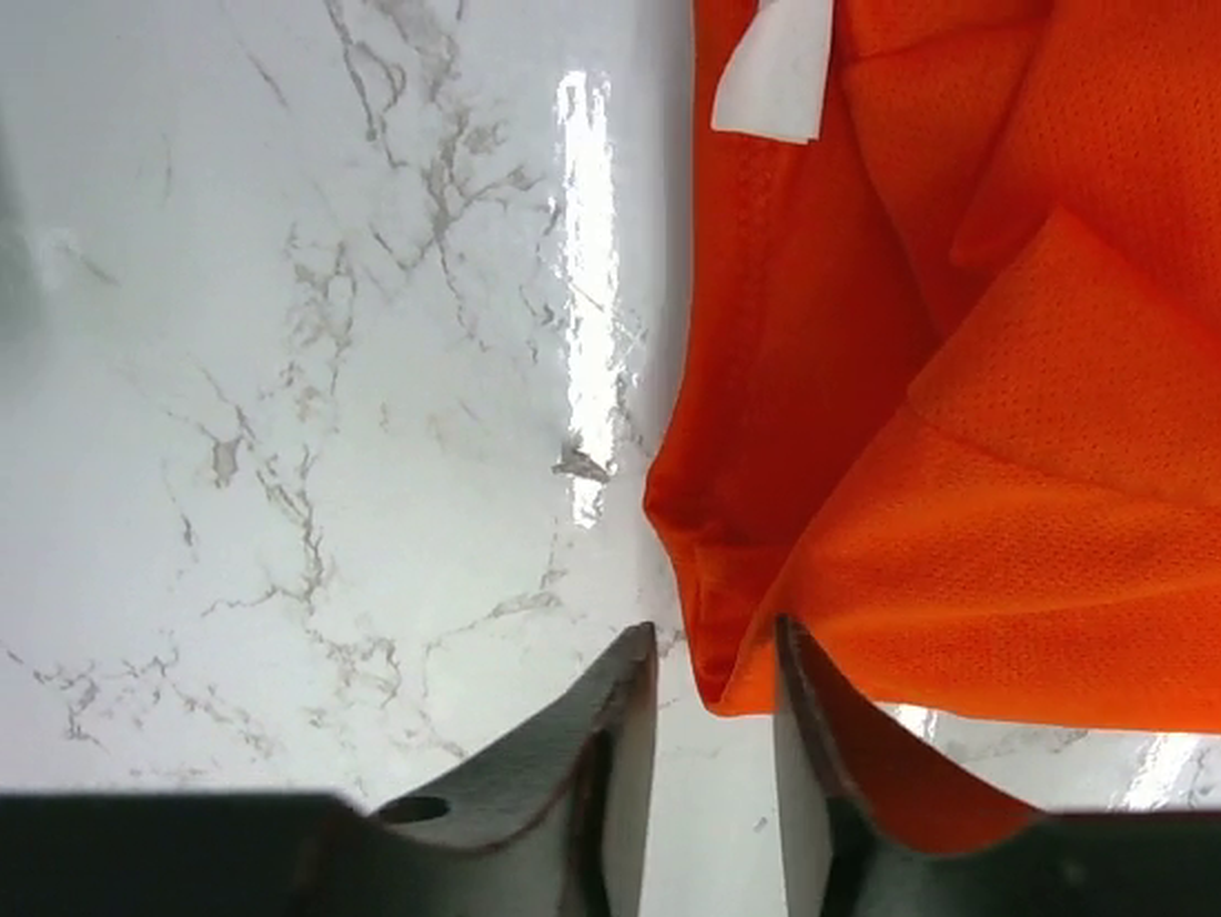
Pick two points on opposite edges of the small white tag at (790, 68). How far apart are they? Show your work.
True span: about 1.3 cm
Edge pixels: (731, 60), (823, 73)
Apparent span = sqrt((823 - 731)^2 + (73 - 60)^2) = 93 px
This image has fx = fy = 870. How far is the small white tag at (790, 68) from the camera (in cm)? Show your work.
Depth = focal length * true span / apparent span = 870 * 1.3 / 93 = 12.2 cm
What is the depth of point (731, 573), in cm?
16.4
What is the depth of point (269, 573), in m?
0.189
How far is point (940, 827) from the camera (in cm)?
7.1
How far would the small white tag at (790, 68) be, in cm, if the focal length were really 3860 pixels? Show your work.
Depth = focal length * true span / apparent span = 3860 * 1.3 / 93 = 54.0 cm
